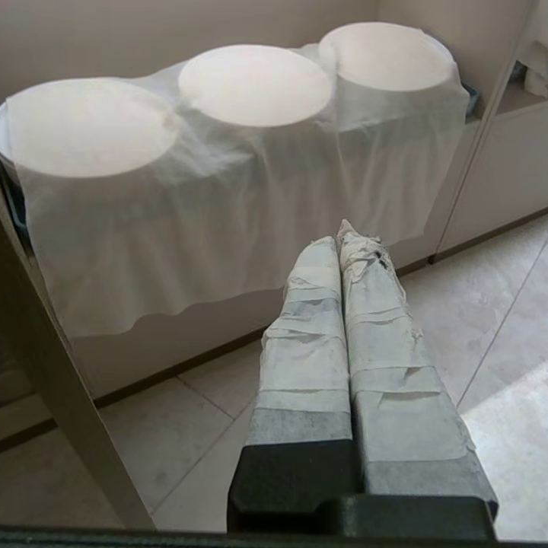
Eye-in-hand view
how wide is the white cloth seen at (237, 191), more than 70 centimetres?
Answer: no
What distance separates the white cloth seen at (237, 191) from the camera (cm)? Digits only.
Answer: 74.1
